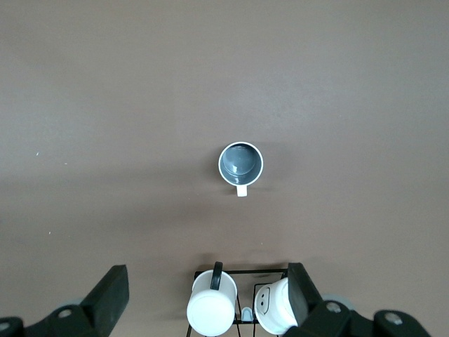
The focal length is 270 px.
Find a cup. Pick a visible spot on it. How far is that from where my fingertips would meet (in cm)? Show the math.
Where the fingertips would meet: at (208, 268), depth ≈ 16.4 cm
Cup: at (240, 161), depth ≈ 59.1 cm
Ahead = object depth - fingertip depth = 59.1 - 16.4 = 42.7 cm
Right of the fingertips ≈ 4.3 cm
Down from the fingertips ≈ -7.7 cm
Straight-line distance = √(ahead² + right² + down²) = √(42.7² + 4.3² + (-7.7)²) = 43.6 cm
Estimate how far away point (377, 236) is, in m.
0.612
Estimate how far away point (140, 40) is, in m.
0.560
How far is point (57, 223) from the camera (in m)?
0.634
